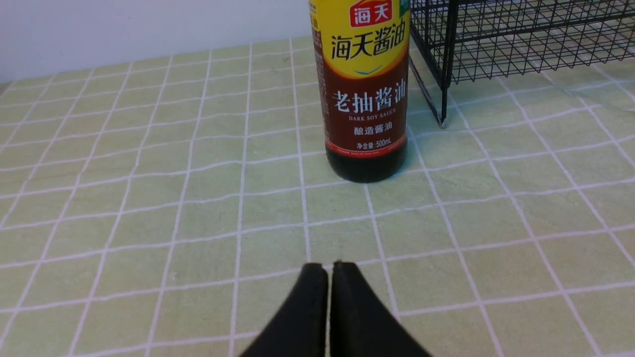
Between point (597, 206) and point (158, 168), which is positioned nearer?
point (597, 206)

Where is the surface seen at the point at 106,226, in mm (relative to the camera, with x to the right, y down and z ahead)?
(-160, 32, 339)

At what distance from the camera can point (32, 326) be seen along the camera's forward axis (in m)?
0.280

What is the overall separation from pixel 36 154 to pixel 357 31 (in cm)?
33.8

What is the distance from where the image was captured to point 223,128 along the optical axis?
0.419m

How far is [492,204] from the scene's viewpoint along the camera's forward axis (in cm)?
31.1

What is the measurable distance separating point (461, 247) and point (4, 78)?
570mm

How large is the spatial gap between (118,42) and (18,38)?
111 mm

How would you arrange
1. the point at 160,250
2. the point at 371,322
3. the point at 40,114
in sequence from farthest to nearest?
the point at 40,114, the point at 160,250, the point at 371,322

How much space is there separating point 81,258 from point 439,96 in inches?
12.70

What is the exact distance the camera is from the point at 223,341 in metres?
0.258

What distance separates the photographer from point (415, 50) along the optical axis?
1.581ft

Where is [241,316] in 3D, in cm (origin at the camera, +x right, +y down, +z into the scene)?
(-4.7, 7.9, 26.9)

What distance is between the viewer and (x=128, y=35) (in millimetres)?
533

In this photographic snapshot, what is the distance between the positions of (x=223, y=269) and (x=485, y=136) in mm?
231

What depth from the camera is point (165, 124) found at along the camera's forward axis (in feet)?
1.433

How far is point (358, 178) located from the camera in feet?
1.112

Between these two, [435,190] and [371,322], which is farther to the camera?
[435,190]

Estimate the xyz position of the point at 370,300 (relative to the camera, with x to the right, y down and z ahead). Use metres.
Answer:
(0.011, 0.024, 0.093)

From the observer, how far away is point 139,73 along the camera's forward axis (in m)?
0.528

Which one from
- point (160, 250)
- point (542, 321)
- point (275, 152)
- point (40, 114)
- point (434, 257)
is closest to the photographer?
point (542, 321)

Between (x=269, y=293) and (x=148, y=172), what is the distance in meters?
0.174

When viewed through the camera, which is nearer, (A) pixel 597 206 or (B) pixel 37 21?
(A) pixel 597 206
